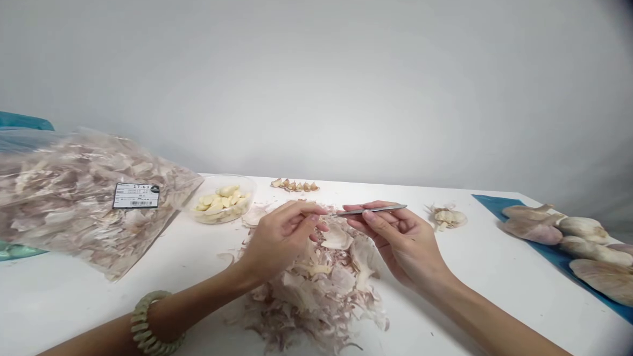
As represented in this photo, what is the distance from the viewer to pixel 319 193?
1.362 ft

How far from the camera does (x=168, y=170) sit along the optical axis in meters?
0.272

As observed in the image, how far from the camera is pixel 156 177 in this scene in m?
0.245

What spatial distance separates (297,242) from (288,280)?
0.071 m

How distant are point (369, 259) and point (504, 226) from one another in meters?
0.318

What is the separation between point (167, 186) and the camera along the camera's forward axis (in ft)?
0.851

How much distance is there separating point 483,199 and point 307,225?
0.519 meters

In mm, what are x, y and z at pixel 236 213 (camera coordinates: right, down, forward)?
(-141, 82, 285)

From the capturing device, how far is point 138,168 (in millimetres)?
231

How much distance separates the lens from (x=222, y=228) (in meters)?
0.283

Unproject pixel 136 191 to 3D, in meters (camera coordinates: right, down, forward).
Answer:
(-0.253, 0.025, 0.214)

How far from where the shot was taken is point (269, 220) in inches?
6.99

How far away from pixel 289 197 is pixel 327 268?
20.1cm

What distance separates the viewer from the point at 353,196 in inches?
16.60

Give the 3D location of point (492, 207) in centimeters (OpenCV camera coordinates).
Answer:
(41.3, 9.4, 44.5)

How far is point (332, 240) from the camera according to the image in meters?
0.262
